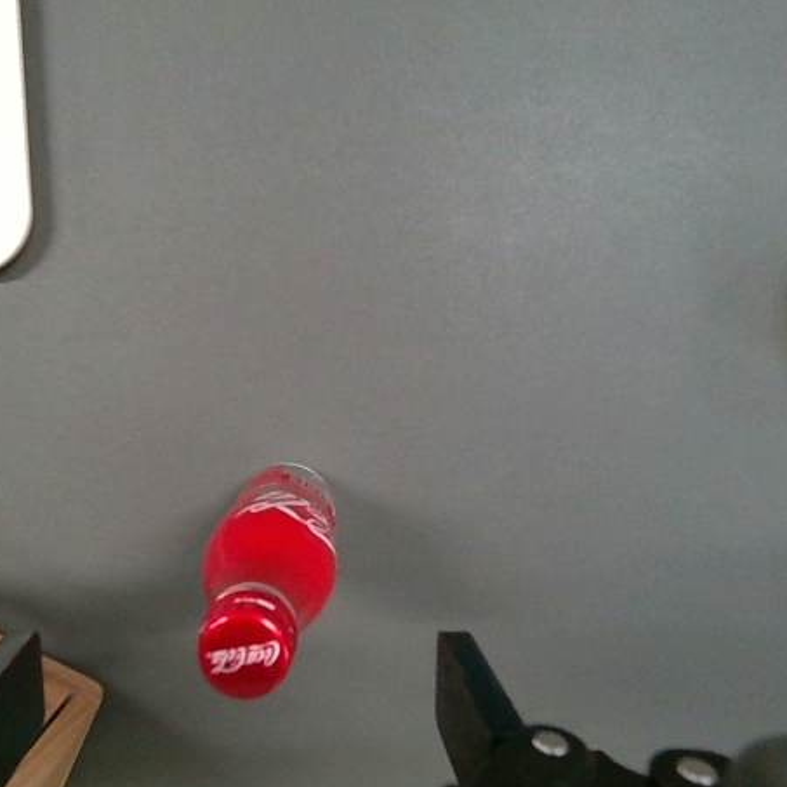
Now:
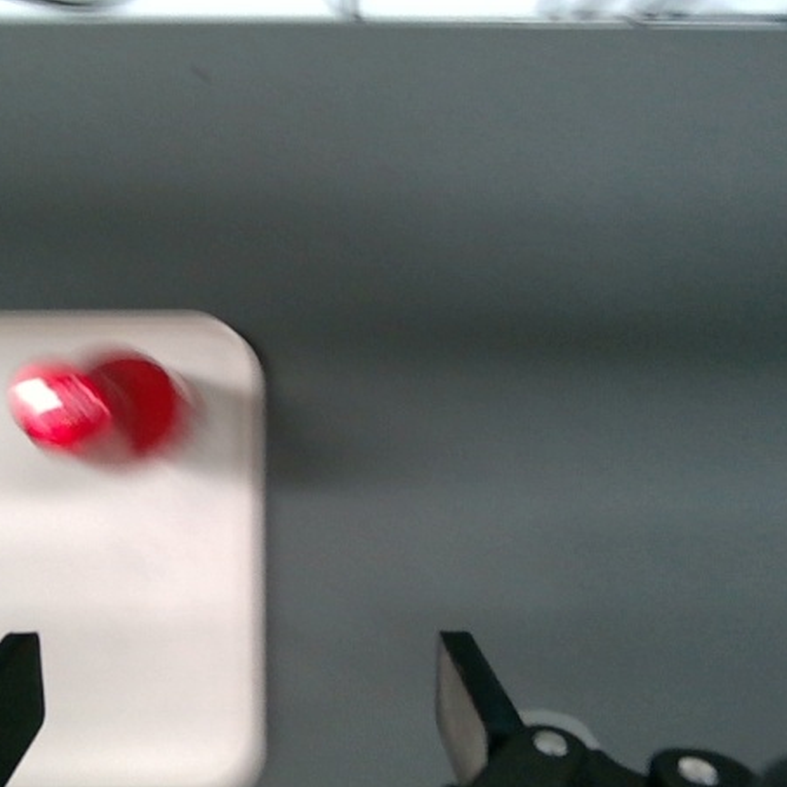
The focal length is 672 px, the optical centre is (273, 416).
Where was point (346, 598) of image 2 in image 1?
[136, 77]
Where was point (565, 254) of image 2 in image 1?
out of view
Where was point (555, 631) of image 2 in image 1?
[371, 105]
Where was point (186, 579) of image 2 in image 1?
out of view
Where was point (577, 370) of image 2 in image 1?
out of view
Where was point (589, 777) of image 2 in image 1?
on the gripper
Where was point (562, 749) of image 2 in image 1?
on the gripper
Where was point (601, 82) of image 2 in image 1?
out of view
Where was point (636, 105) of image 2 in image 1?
out of view
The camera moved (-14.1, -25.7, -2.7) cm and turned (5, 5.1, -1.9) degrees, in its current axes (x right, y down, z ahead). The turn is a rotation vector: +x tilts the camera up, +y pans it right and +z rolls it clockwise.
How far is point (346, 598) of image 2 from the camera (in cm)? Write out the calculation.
Same point in image 1: (136, 77)
Lens distortion: small
With the camera's turn undone = (136, 77) rotated by (-5, -5.1, 1.9) degrees = (89, 136)
Disparity in y = 136 - 598 = -462 px
Pixels from centre = 136 - 416 = -280 px
Depth = (focal length * move down - pixels from centre * move ahead) / disparity = (672 * (-25.7) - (-280) * (-2.7)) / (-462) = (-17270.4 - 756) / (-462) = -18026.4 / (-462) = 39.0 cm
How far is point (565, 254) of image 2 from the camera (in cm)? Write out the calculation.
Same point in image 1: out of view, so can't triangulate
Depth by eye: about 39.5 cm
